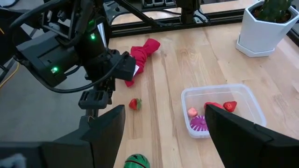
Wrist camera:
**Between the purple striped ball seen at x=198, y=122 and the surface at x=137, y=94, how far is it?**
21 cm.

**Kindly provide the distance between the surface at x=130, y=102 and the surface at x=74, y=107.**
120 cm.

**The surface at x=76, y=132 closer than the purple striped ball seen at x=198, y=122?**
Yes.

**What depth would a depth sensor at the camera report for the surface at x=130, y=102?**
46 cm.

**I want to know how far the surface at x=281, y=12 is from the camera.**
43 cm.

**What is the distance between the camera and the surface at x=74, y=107?**
144 cm.

**Give me the depth of the surface at x=131, y=146.**
40 cm.

